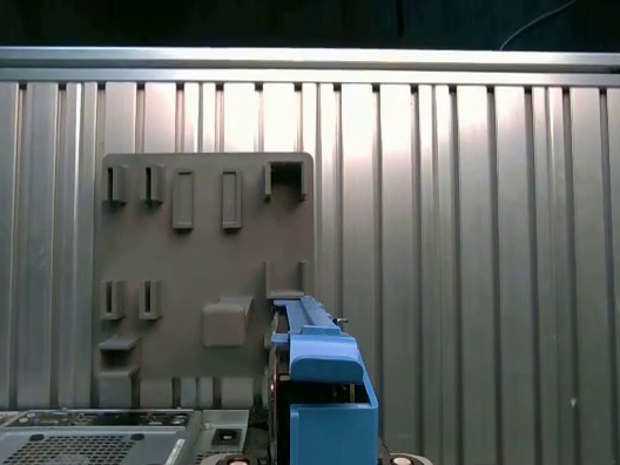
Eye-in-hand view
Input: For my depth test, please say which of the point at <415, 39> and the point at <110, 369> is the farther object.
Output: The point at <415, 39>
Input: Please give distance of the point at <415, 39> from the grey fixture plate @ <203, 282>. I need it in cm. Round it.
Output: 110 cm
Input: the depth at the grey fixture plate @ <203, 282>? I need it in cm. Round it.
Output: 44 cm
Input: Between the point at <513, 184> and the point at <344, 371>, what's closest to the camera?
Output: The point at <344, 371>
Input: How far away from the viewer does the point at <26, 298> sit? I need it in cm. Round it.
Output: 44 cm
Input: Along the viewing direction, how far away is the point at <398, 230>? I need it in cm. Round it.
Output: 47 cm
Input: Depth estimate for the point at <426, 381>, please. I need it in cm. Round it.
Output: 47 cm
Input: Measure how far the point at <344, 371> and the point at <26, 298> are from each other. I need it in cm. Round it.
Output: 43 cm
